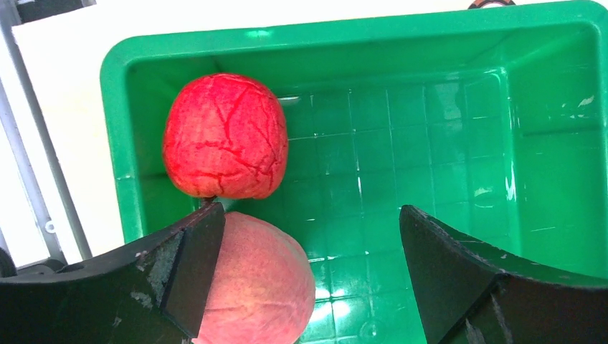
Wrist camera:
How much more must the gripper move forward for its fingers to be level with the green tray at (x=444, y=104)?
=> 8.7 centimetres
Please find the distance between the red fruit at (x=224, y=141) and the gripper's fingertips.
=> 5.1 centimetres
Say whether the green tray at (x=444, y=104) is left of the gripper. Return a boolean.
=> False
